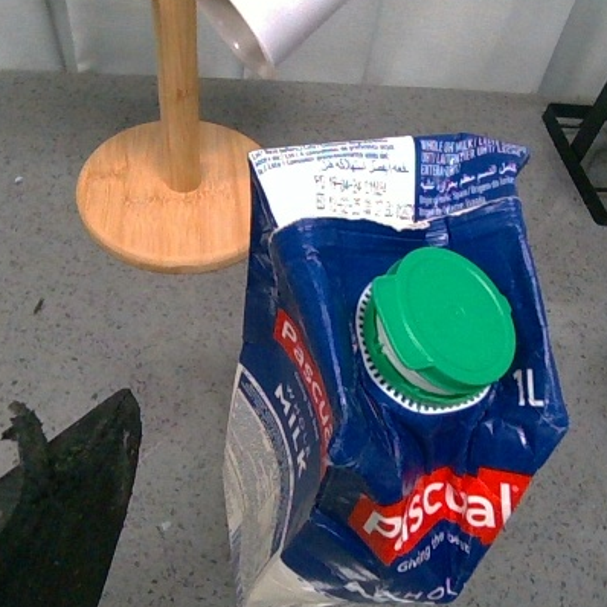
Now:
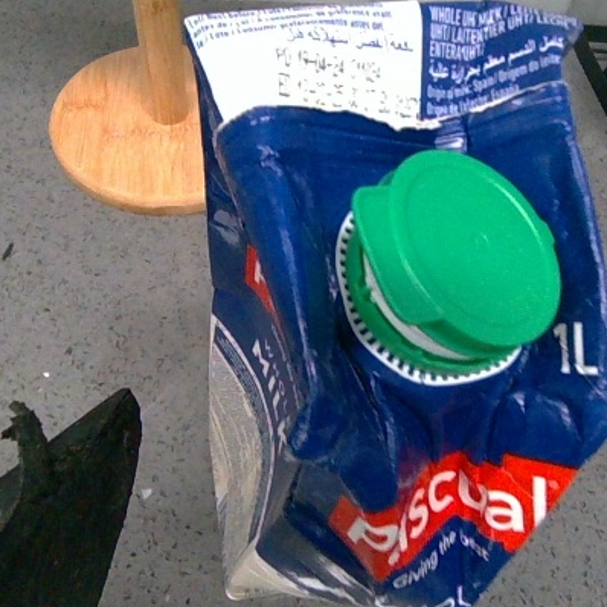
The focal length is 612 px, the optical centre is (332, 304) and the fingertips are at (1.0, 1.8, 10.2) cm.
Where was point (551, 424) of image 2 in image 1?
[512, 443]
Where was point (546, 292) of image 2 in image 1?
[505, 346]
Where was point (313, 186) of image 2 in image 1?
[340, 272]
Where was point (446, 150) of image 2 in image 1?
[434, 245]
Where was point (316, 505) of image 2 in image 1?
[339, 507]
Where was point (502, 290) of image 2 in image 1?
[474, 345]
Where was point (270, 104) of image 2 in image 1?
[312, 216]
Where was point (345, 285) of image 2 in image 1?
[363, 342]
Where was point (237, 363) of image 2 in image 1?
[259, 405]
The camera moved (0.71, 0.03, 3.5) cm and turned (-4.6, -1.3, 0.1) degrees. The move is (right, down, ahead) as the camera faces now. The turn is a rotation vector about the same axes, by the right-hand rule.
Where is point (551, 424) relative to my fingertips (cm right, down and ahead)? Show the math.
Same point in image 1: (512, 443)
Lens distortion: small
Corrected for the turn = (512, 443) rotated by (4.6, 1.3, -0.1) degrees = (525, 393)
Parallax in y = 393 - 424 = -31 px
Pixels from centre = 393 - 304 = 89 px
Depth = (focal length * move down - pixels from centre * move ahead) / parallax = (612 * 0.03 - 89 * 3.5) / (-31) = (18.36 - 311.5) / (-31) = -293.14 / (-31) = 9.5 cm
Right of the camera = (x - centre x) * depth / focal length = (551 - 332) * 9.5 / 612 = 3.4 cm
Down from the camera = (y - centre y) * depth / focal length = (424 - 304) * 9.5 / 612 = 1.9 cm
From the fingertips = (right, down, depth) - fingertips = (3.4, 1.9, 9.5) - (1.0, 1.8, 10.2) = (2.4, 0.1, -0.7) cm
Would closing now pinch that exact spot? maybe
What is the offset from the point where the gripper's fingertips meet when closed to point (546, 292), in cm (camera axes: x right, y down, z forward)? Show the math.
Same point in image 1: (505, 346)
Lens distortion: small
Corrected for the turn = (505, 346) rotated by (4.6, 1.3, -0.1) degrees = (520, 297)
Parallax in x = 520 - 546 = -26 px
Pixels from centre = 520 - 332 = 188 px
Depth = (focal length * move right - pixels from centre * move ahead) / parallax = (612 * 0.71 - 188 * 3.5) / (-26) = (434.52 - 658) / (-26) = -223.48 / (-26) = 8.6 cm
Right of the camera = (x - centre x) * depth / focal length = (546 - 332) * 8.6 / 612 = 3.0 cm
Down from the camera = (y - centre y) * depth / focal length = (292 - 304) * 8.6 / 612 = -0.2 cm
From the fingertips = (right, down, depth) - fingertips = (3.0, -0.2, 8.6) - (1.0, 1.8, 10.2) = (2.0, -2.0, -1.6) cm
Would closing now pinch that exact spot? no
